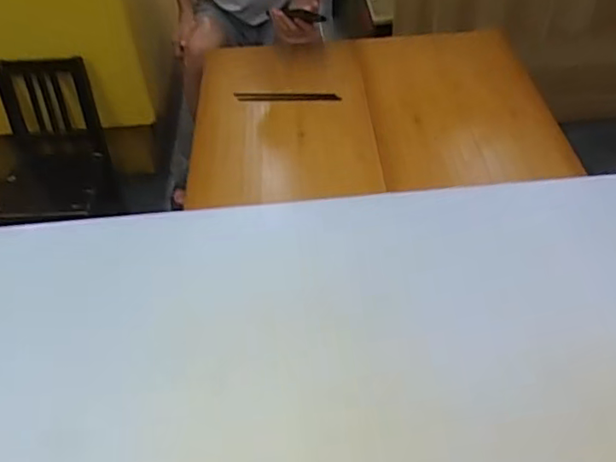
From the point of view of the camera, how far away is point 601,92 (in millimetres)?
2051

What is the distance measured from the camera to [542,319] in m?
0.736

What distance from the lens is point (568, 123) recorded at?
2116mm

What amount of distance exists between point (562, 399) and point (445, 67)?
3.245 feet

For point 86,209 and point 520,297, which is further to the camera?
point 86,209

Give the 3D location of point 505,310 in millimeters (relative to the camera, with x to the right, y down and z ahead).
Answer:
(255, 103, 737)

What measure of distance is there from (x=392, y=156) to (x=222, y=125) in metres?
0.397

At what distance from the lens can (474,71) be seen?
1407mm

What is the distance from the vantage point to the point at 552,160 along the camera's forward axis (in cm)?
115.3

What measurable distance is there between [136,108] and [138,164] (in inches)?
11.40

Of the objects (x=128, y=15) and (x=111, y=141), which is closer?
(x=128, y=15)

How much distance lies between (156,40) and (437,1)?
3.241 ft

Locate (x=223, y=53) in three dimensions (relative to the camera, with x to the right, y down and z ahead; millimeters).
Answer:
(-228, -478, 1536)

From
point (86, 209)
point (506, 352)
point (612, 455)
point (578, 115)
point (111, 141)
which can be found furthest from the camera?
point (578, 115)

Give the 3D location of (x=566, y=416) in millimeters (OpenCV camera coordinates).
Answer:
(279, 200, 617)

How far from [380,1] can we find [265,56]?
0.560m

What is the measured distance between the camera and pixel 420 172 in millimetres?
1151

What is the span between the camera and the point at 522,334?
72.5 cm

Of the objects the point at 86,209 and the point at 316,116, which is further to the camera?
the point at 86,209

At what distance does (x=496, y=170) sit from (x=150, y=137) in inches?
52.81

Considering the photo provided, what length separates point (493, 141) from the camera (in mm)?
1213

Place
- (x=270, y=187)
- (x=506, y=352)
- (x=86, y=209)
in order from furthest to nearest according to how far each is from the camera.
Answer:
(x=86, y=209) → (x=270, y=187) → (x=506, y=352)

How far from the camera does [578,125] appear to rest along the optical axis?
6.930 feet
